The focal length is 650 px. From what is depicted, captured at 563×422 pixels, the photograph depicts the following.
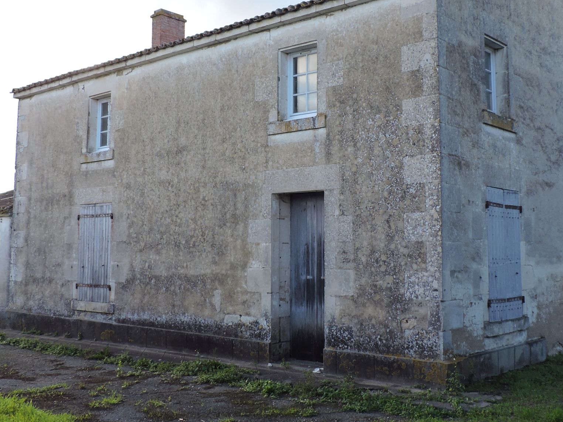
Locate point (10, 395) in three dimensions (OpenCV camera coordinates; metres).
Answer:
(-2.93, 1.99, 7.26)

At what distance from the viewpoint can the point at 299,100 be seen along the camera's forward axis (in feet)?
30.3

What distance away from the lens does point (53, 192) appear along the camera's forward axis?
42.2 ft

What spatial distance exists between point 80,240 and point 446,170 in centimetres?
733

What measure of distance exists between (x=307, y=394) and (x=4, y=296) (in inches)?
342

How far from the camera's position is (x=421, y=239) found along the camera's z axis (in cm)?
751

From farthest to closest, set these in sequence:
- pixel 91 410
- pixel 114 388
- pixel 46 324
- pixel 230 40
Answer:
pixel 46 324 → pixel 230 40 → pixel 114 388 → pixel 91 410

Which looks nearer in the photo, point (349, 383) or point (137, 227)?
point (349, 383)

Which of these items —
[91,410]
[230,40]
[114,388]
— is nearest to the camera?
[91,410]

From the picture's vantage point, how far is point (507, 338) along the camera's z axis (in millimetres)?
8422

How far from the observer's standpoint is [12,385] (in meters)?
8.09

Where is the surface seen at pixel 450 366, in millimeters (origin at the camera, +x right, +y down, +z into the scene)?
(1867, 1708, 7251)

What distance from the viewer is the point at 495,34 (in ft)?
28.5

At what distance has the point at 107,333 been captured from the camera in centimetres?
1134

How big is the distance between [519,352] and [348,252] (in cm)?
265

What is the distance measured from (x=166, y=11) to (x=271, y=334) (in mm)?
8109

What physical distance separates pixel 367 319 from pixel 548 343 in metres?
3.24

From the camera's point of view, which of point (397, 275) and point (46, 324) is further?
point (46, 324)

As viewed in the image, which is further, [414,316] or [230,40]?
[230,40]

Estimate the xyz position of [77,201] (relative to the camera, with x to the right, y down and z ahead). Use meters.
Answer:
(-3.81, -0.18, 12.28)

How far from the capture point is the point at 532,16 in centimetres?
966

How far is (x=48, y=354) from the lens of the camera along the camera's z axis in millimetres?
10751

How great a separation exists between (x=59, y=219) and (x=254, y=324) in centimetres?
536
